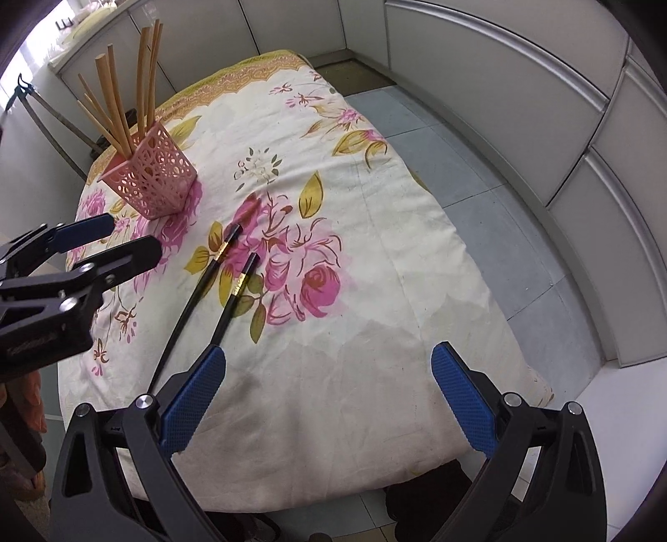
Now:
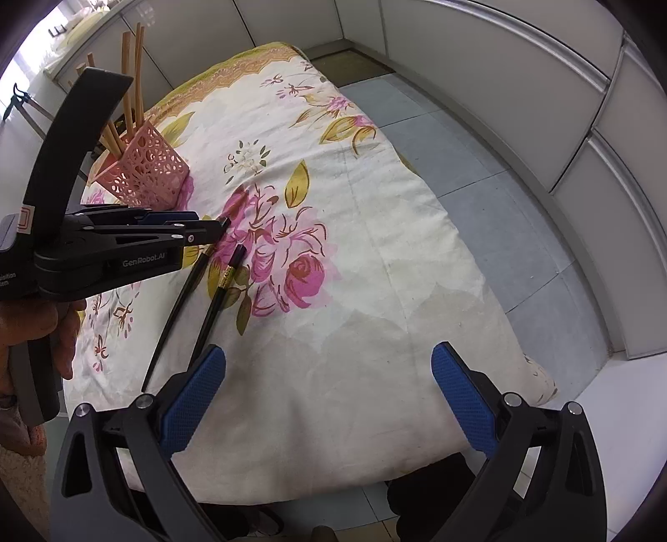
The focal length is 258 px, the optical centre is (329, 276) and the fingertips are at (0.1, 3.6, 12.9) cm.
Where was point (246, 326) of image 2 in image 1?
[260, 334]
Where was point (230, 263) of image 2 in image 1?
[243, 271]
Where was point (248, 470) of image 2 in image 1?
[261, 477]
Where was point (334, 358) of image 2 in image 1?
[349, 365]
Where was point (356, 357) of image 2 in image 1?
[371, 364]
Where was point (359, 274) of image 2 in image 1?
[374, 285]
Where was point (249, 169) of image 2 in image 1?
[261, 177]
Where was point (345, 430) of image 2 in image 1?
[360, 435]
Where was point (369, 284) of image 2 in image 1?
[383, 295]
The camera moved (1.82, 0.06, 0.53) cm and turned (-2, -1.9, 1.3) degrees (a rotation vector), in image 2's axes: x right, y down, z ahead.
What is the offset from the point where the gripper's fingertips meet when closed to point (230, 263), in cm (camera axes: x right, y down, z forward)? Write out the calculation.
In image 1: (243, 271)
Lens distortion: too large to triangulate
Depth by eye ~ 20.7 cm
Right of the camera ~ -8.4 cm
Down from the camera ~ -1.1 cm
From the fingertips = (right, down, depth) - fingertips = (-8.4, -1.1, 20.7) - (0.1, 3.6, 12.9) = (-8.5, -4.7, 7.8) cm
Between the fingers? no
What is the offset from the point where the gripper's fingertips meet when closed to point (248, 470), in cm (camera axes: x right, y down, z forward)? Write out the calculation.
In image 1: (261, 477)
Lens distortion: too large to triangulate
Depth by eye ~ 14.6 cm
Right of the camera ~ -6.1 cm
Down from the camera ~ 14.6 cm
From the fingertips = (right, down, depth) - fingertips = (-6.1, 14.6, 14.6) - (0.1, 3.6, 12.9) = (-6.2, 11.0, 1.7) cm
Between the fingers? no
